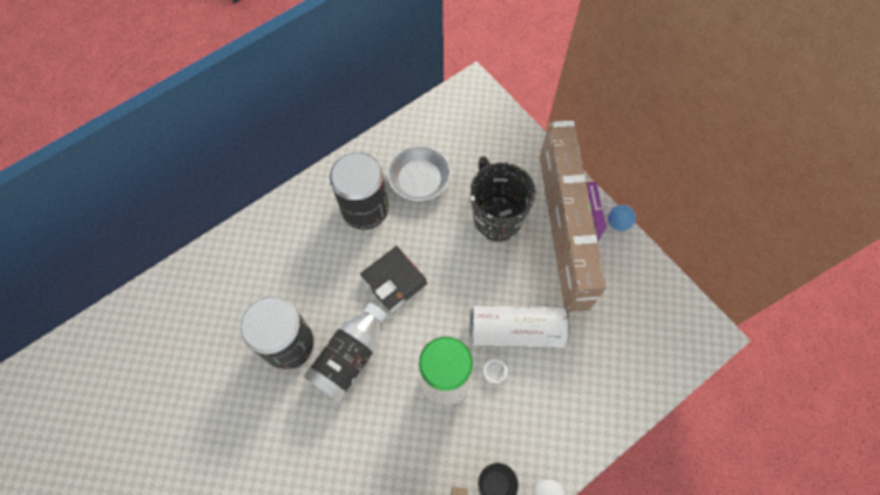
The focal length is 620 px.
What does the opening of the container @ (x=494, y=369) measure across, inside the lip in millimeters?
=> 26 mm
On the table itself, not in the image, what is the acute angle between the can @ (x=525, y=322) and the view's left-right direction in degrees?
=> 1°
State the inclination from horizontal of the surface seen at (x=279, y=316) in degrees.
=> 0°
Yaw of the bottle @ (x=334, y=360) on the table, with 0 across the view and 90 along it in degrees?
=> 57°
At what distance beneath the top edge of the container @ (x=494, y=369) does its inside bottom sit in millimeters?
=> 12 mm
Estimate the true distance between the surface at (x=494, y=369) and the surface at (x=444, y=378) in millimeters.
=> 141 mm
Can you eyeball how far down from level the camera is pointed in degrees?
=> 67°
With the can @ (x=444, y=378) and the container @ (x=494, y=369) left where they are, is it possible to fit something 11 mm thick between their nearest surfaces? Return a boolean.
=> true
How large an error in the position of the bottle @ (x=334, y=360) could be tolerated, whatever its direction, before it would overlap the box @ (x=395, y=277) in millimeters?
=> 10 mm
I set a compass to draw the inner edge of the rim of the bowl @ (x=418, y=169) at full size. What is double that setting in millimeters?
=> 93 mm
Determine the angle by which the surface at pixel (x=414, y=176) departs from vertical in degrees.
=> 90°
